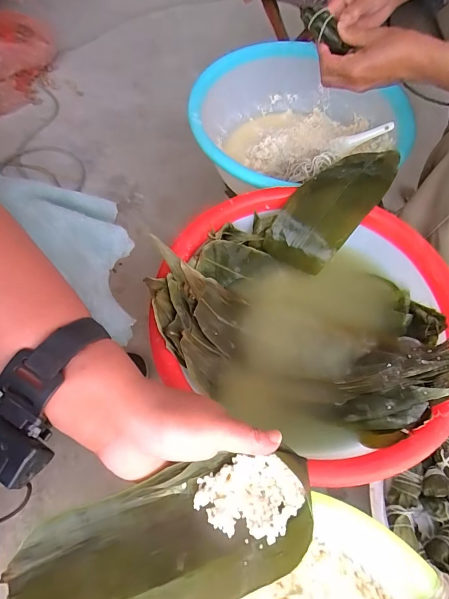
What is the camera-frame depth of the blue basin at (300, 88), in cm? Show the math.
Edge pixels: (191, 130), (403, 90)
True size across the line of sight ≈ 37.7 cm
Size in pixels = sqrt((403 - 191)^2 + (130 - 90)^2) = 216 px
Focal length ≈ 370 px
Depth = focal length * true size / size in pixels = 370 * 37.7 / 216 = 64.6 cm
